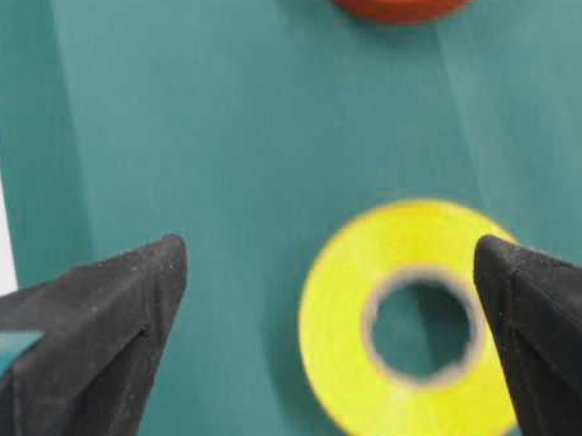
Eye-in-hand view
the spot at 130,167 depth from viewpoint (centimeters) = 29
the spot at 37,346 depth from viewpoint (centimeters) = 10
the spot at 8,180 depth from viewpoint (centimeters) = 29
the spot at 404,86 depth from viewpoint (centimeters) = 28
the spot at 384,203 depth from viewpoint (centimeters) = 28
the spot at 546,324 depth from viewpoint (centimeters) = 12
